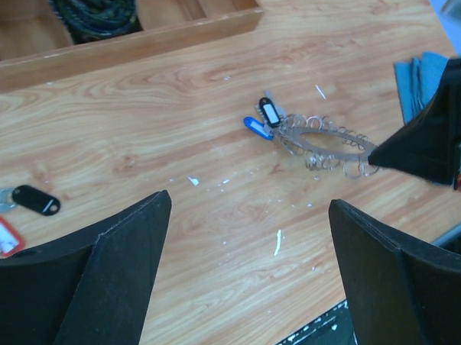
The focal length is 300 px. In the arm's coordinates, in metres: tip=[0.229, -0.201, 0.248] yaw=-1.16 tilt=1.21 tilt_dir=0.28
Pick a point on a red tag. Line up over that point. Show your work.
Red tag: at (12, 243)
Going straight down, the gripper lands at: (187, 235)
Error right in the picture ~ -0.177 m
Error up in the picture ~ -0.017 m
Picture right, in the arm's axes = (cos(yaw), sin(yaw)) = (cos(-1.16), sin(-1.16)) = (0.399, -0.917)
Picture up, in the arm's axes = (-sin(yaw), cos(yaw)) = (0.917, 0.399)
Move = error right * picture right + error up * picture up = -0.177 * (0.399, -0.917) + (-0.017) * (0.917, 0.399) = (-0.086, 0.156) m
New position = tip + move = (0.229, -0.201) + (-0.086, 0.156) = (0.143, -0.045) m
Distance to move = sqrt((-0.086)**2 + 0.156**2) = 0.178 m
Already lined up (within 0.02 m)? 0.178 >= 0.02, so no
